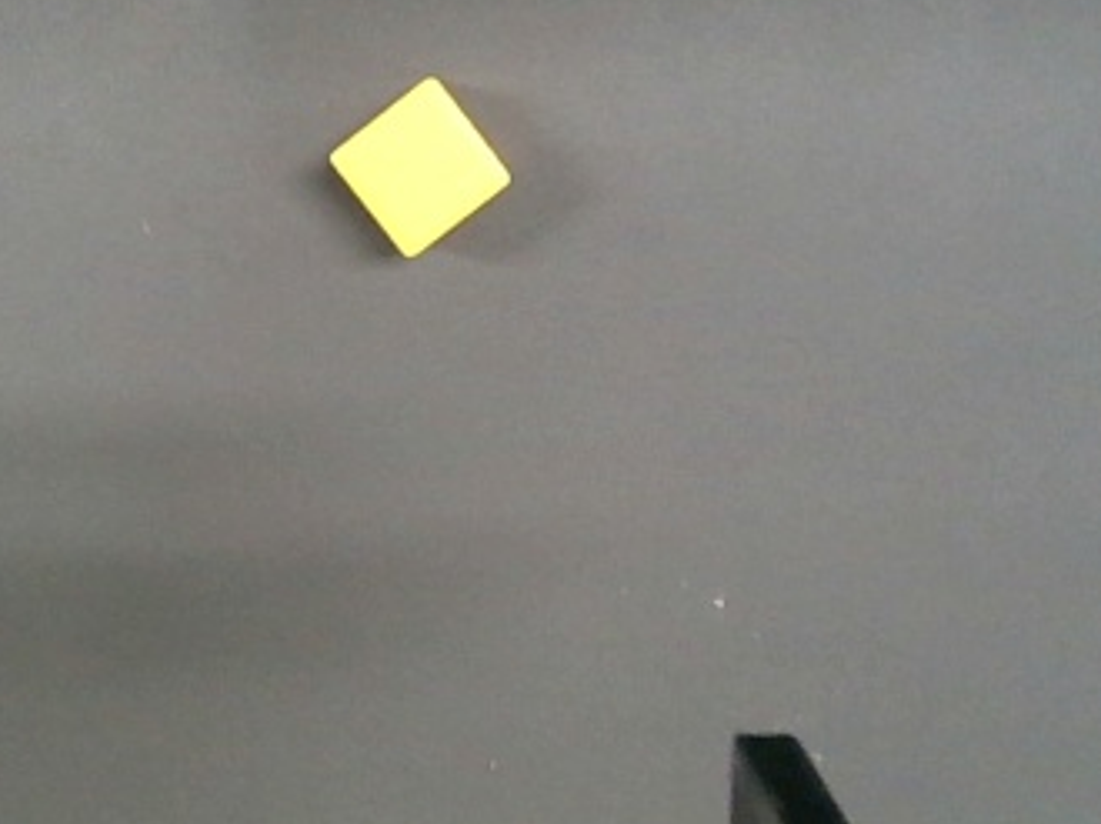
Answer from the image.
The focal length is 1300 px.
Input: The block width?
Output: 5.4 cm
